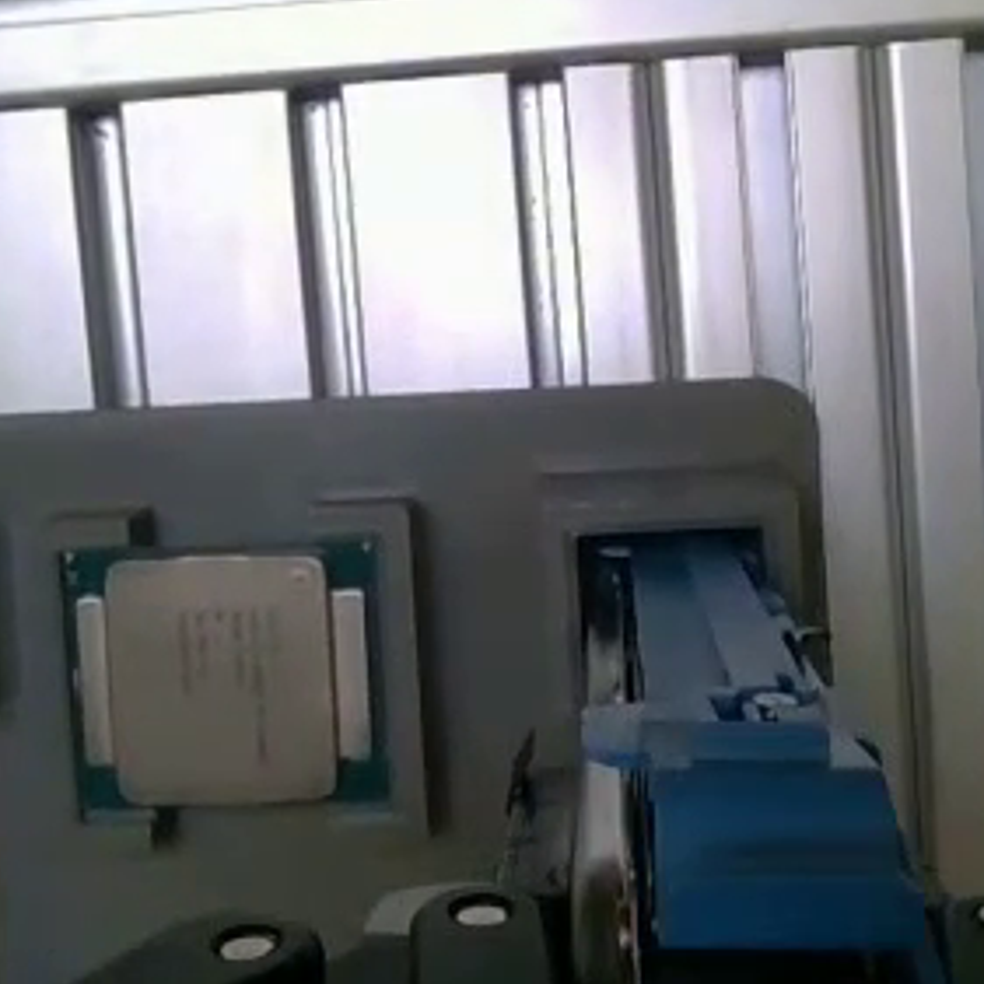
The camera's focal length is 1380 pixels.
the small white chip seen at (218, 642)_width	3.7 centimetres
viewer distance to the small white chip seen at (218, 642)	22.6 centimetres
